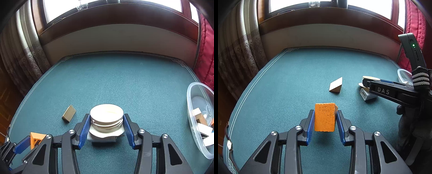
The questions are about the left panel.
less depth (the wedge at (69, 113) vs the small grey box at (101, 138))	small grey box
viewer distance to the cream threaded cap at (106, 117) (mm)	107
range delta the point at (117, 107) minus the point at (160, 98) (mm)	-35
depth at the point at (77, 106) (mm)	183
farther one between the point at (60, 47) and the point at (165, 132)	point at (60, 47)
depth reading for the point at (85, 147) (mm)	119
